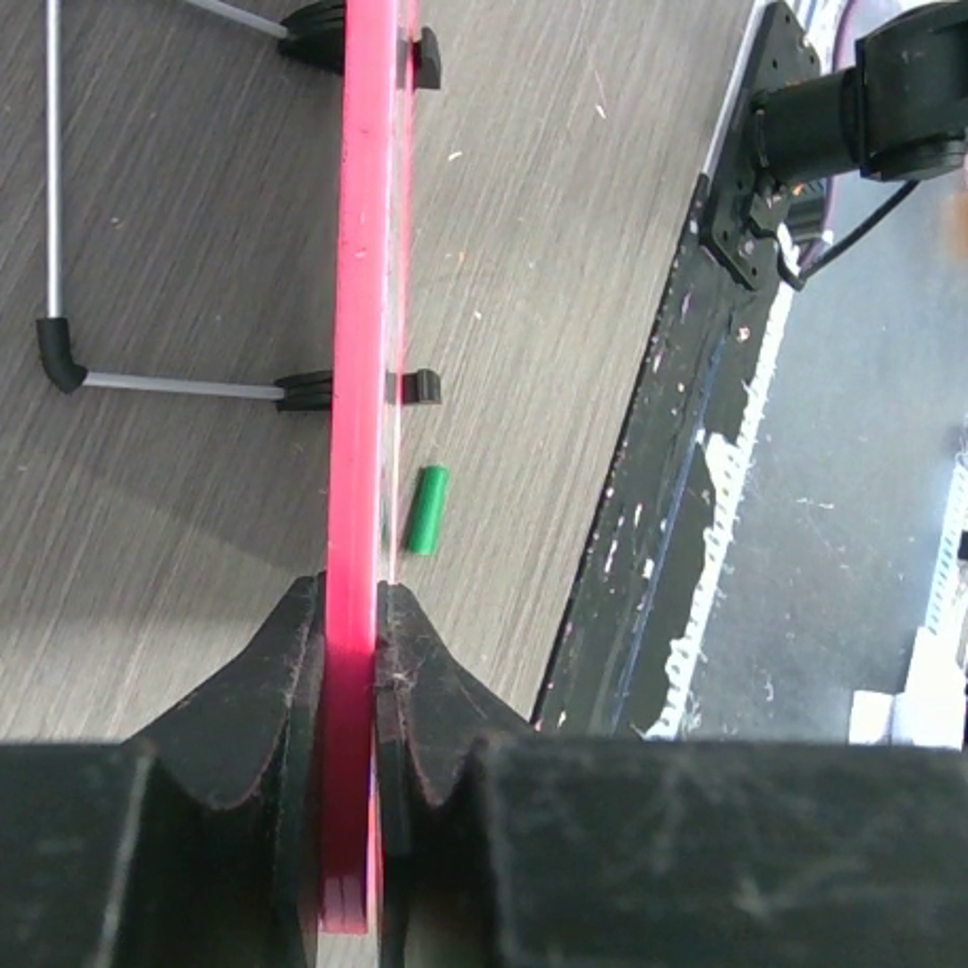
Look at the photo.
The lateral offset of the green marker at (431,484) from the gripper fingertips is 3.6 cm right.
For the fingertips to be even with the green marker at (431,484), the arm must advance 19.3 cm.
